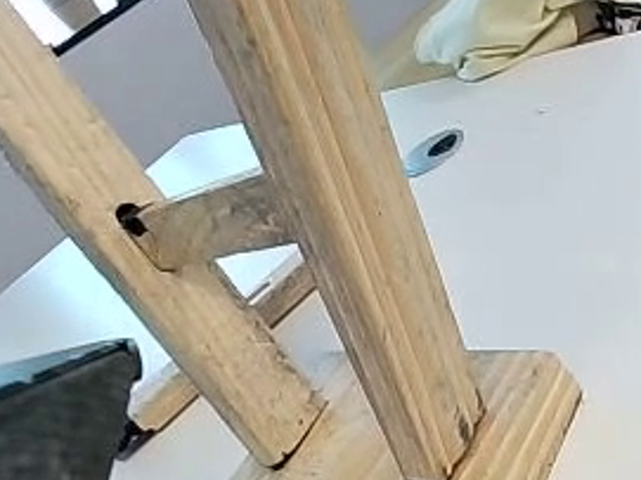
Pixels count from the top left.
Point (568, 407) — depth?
0.252 m
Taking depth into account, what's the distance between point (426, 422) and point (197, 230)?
0.100 m
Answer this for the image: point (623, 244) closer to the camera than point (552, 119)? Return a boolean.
true
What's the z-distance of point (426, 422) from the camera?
0.220 m
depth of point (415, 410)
0.216 m
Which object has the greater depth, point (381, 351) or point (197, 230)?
point (197, 230)
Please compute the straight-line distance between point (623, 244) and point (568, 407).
0.101 m
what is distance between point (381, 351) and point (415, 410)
0.025 m
